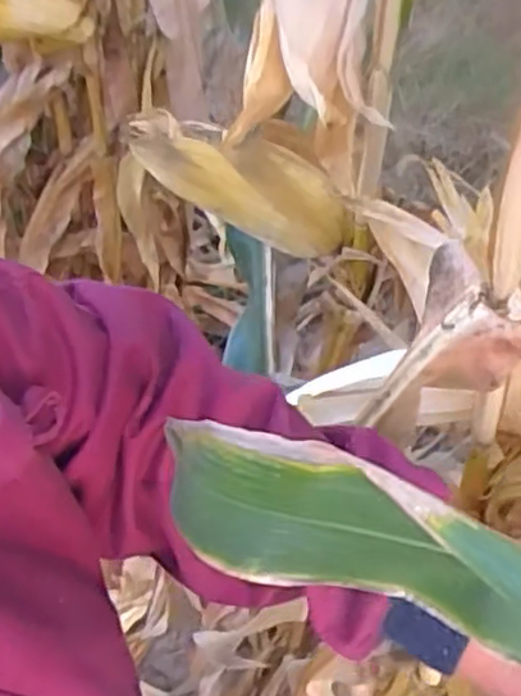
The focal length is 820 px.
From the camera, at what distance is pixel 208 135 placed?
68.2 cm

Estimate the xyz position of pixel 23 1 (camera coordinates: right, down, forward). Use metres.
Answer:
(-0.239, -0.351, 0.831)

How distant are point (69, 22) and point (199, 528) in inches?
29.25

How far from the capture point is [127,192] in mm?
1049

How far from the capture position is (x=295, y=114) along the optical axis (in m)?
0.675

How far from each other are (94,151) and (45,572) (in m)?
0.861

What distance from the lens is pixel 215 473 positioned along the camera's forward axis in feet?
0.874

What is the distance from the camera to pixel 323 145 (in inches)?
21.74

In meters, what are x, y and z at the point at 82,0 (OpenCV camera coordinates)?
(-0.190, -0.372, 0.875)

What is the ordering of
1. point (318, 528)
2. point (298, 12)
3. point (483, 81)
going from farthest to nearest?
point (483, 81) > point (298, 12) > point (318, 528)

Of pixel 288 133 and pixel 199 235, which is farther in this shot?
pixel 199 235

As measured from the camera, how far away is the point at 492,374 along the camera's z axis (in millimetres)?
408

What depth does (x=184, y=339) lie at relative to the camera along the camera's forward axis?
405 mm

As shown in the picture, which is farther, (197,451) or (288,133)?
(288,133)

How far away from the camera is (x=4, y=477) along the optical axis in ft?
0.995

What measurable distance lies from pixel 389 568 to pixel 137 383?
0.559 ft

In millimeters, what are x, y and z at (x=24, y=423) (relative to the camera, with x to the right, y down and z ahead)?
(-89, 28, 315)

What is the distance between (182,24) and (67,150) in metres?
0.380

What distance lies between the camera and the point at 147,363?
38.9 centimetres

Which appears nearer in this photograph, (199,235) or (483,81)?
(199,235)

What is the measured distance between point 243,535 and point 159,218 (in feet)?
3.304

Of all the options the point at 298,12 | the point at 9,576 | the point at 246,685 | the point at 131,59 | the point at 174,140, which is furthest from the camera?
the point at 246,685
